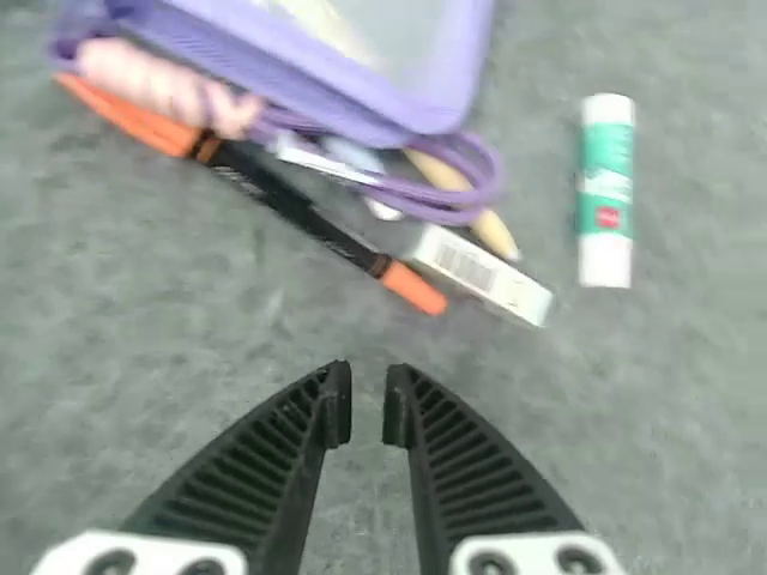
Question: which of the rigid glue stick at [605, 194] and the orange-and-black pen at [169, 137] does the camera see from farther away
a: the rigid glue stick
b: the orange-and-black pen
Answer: a

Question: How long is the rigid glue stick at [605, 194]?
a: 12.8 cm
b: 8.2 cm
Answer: b

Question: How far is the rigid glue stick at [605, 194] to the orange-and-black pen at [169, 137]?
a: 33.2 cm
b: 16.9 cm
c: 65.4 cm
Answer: b

